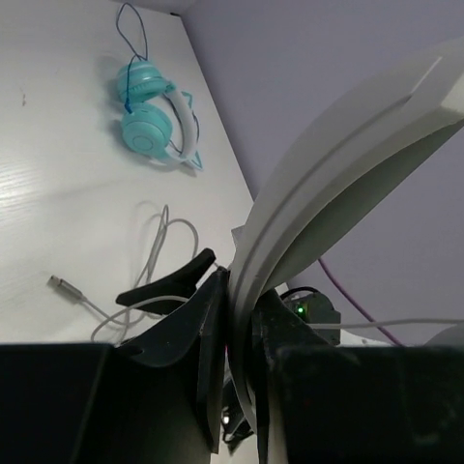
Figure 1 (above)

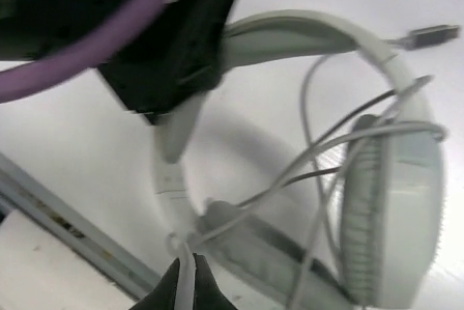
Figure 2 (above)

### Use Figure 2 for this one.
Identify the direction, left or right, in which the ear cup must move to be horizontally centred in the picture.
left

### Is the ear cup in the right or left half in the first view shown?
left

